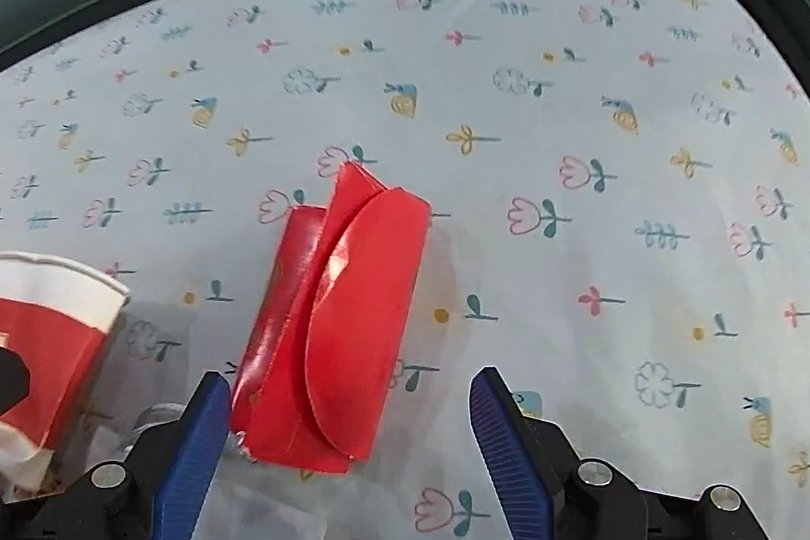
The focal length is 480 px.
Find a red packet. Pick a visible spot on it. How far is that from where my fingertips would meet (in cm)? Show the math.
Where the fingertips would meet: at (354, 395), depth: about 12.9 cm
Red packet: at (319, 358), depth: about 12.8 cm
Forward = object depth - fingertip depth = 12.8 - 12.9 = -0.1 cm
Right of the fingertips: about -1.0 cm
Down from the fingertips: about -1.1 cm
Total distance = sqrt(forward^2 + right^2 + down^2) = sqrt((-0.1)^2 + (-1.0)^2 + (-1.1)^2) = 1.5 cm
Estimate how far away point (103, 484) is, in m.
0.070
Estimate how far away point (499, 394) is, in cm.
10.3
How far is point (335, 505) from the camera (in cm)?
14.5
